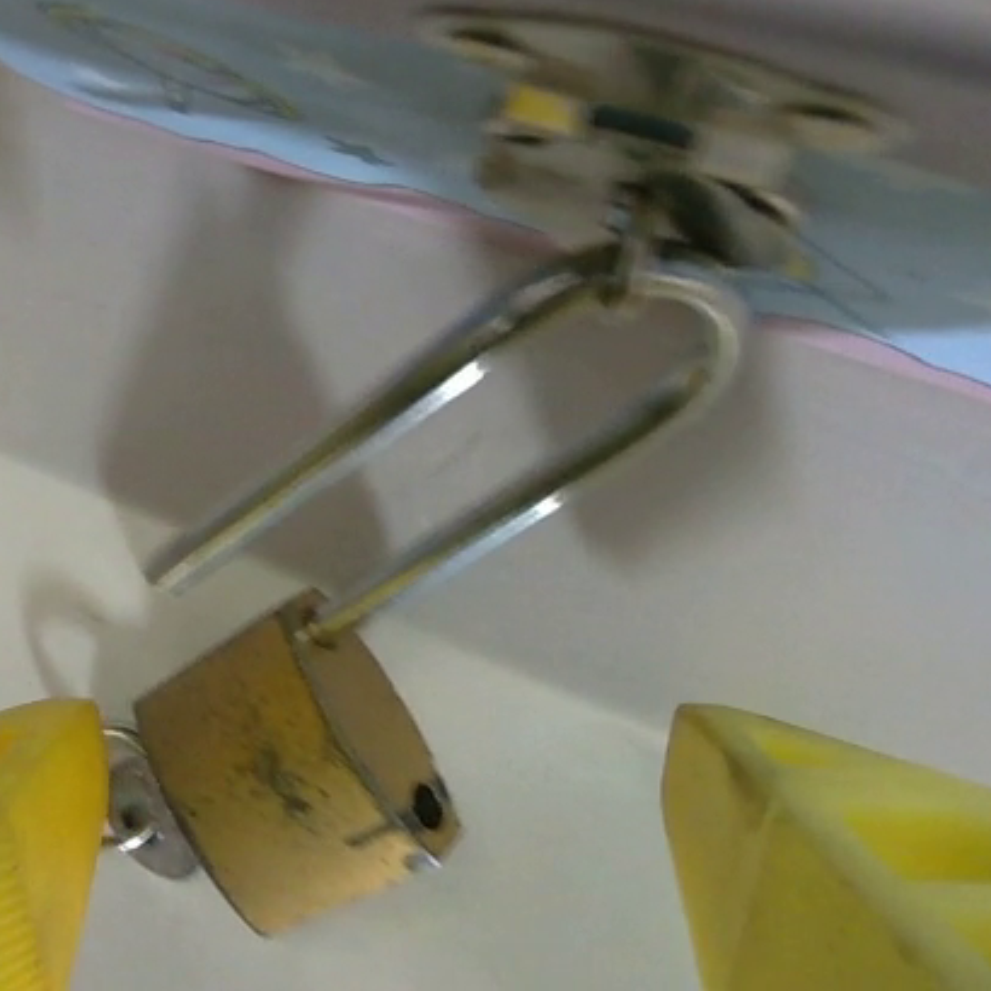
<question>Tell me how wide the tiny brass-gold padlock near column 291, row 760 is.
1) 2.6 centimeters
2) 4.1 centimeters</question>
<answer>1</answer>
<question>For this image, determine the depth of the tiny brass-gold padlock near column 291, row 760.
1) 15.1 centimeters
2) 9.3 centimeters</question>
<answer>2</answer>
